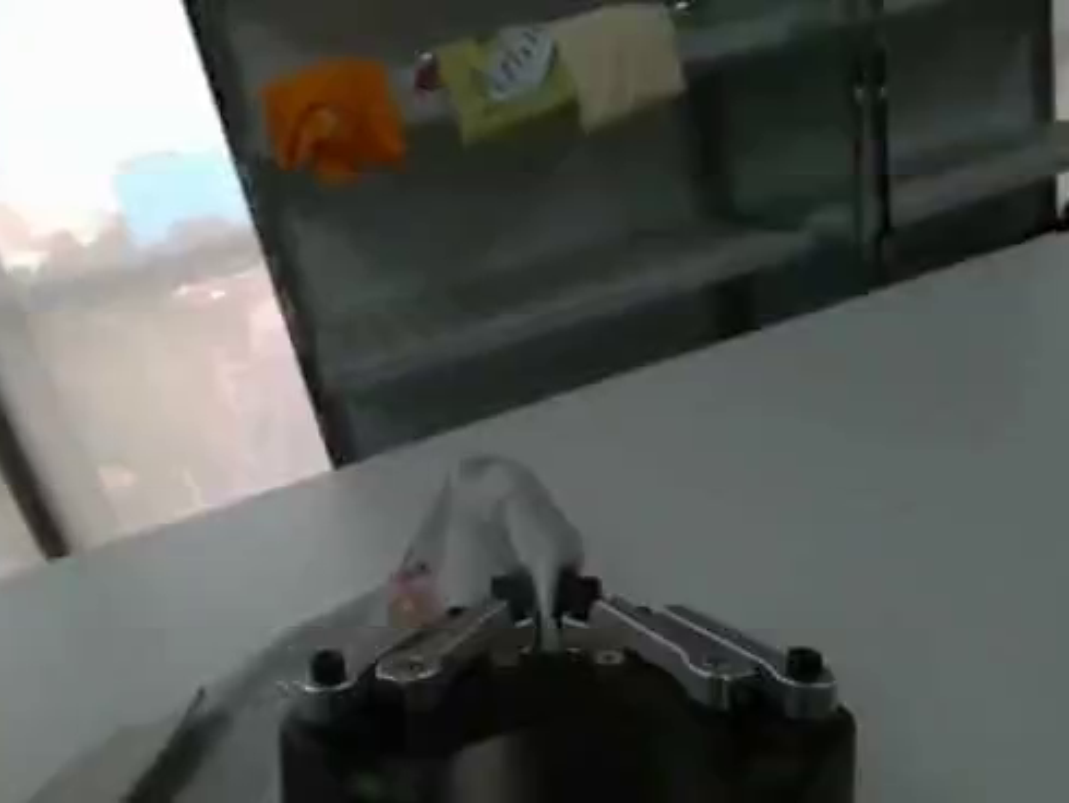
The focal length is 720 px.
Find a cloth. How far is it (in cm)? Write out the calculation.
Pixel: (334, 123)
Edges: (274, 140), (392, 103)
Apparent size = √((392 - 274)² + (140 - 103)²) = 124 px
Real size ≈ 17.6 cm
Distance = focal length · real size / apparent size = 720 · 17.6 / 124 = 102.2 cm
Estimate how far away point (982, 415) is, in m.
0.45
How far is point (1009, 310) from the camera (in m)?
0.60
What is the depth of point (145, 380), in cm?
161.9
